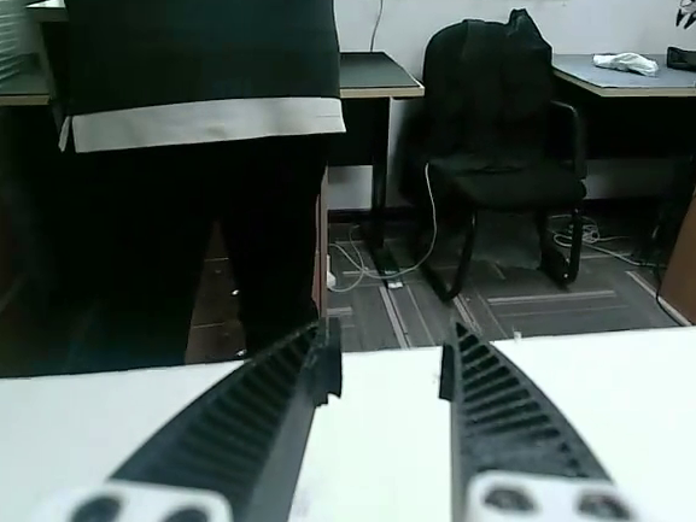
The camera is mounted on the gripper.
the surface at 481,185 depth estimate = 1.66 meters
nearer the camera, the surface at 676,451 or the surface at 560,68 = the surface at 676,451
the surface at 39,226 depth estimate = 1.60 meters
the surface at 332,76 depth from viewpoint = 0.79 meters
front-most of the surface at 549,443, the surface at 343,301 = the surface at 549,443
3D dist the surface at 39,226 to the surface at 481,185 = 1.30 meters
